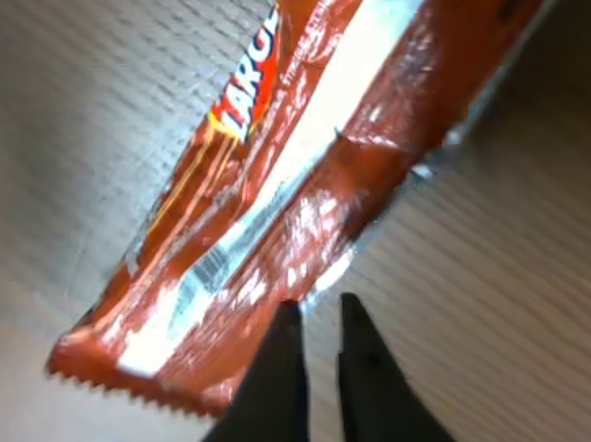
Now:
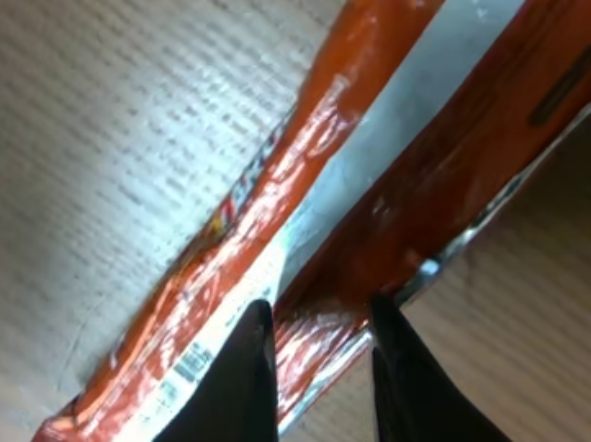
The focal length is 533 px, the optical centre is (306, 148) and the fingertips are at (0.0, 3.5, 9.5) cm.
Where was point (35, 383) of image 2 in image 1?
[47, 290]
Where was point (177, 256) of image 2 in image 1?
[177, 159]
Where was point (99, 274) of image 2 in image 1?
[101, 180]
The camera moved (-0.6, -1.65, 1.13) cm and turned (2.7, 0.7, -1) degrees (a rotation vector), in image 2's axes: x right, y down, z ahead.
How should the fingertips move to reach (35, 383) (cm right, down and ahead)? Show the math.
Match in image 1: (47, 290)
Lens distortion: small
With the camera's turn undone = (47, 290) rotated by (-2.7, -0.7, 1) degrees = (33, 314)
Shift in y = 314 − 383 = -69 px
Pixels from centre = 314 − 148 = 166 px
Depth = (focal length × move down − pixels from centre × move ahead) ÷ shift = (533 × (-1.65) − 166 × 1.13) ÷ (-69) = (-879.45 − 187.58) ÷ (-69) = -1067.03 ÷ (-69) = 15.5 cm
Right of the camera = (x − centre x) × depth ÷ focal length = (35 − 306) × 15.5 ÷ 533 = -7.9 cm
Down from the camera = (y − centre y) × depth ÷ focal length = (383 − 148) × 15.5 ÷ 533 = 6.8 cm
Offset = (right, down, depth) − fingertips = (-7.9, 6.8, 15.5) − (0.0, 3.5, 9.5) = (-7.9, 3.3, 6.0) cm
Would closing now pinch that exact spot? no
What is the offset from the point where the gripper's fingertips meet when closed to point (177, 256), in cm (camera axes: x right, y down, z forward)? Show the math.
Match in image 1: (177, 159)
Lens distortion: small
With the camera's turn undone = (177, 159) rotated by (-2.7, -0.7, 1) degrees = (169, 182)
Shift in y = 182 − 256 = -74 px
Pixels from centre = 182 − 148 = 34 px
Depth = (focal length × move down − pixels from centre × move ahead) ÷ shift = (533 × (-1.65) − 34 × 1.13) ÷ (-74) = (-879.45 − 38.42) ÷ (-74) = -917.87 ÷ (-74) = 12.4 cm
Right of the camera = (x − centre x) × depth ÷ focal length = (177 − 306) × 12.4 ÷ 533 = -3.0 cm
Down from the camera = (y − centre y) × depth ÷ focal length = (256 − 148) × 12.4 ÷ 533 = 2.5 cm
Offset = (right, down, depth) − fingertips = (-3.0, 2.5, 12.4) − (0.0, 3.5, 9.5) = (-3.0, -1.0, 2.9) cm
Would closing now pinch that exact spot? no
